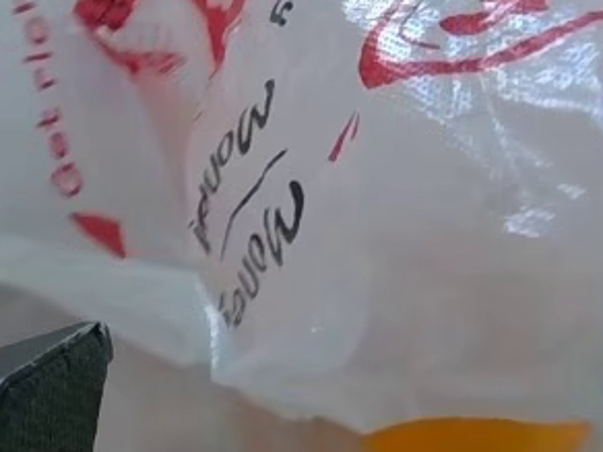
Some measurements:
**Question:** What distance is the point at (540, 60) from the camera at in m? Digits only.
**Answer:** 0.111

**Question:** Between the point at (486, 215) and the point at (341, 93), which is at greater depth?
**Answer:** point at (341, 93)

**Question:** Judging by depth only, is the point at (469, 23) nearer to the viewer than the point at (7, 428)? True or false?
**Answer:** false

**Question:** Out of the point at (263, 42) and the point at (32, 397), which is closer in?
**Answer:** point at (32, 397)

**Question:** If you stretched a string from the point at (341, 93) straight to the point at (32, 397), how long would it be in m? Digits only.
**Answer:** 0.066

